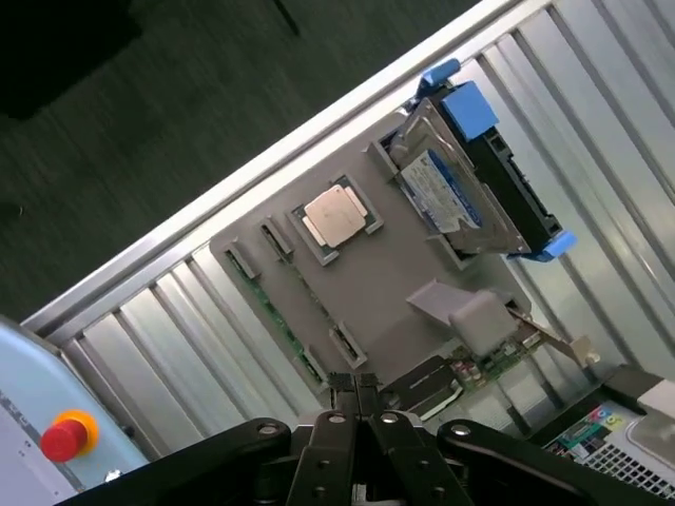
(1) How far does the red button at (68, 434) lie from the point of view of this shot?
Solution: Around 30.6 cm.
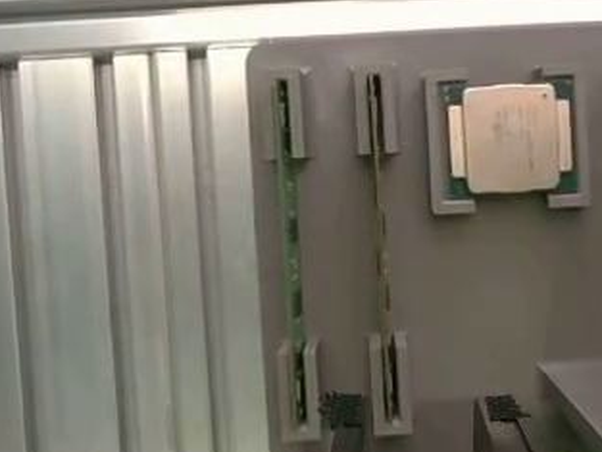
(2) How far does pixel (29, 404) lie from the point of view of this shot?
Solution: Around 34.1 cm.
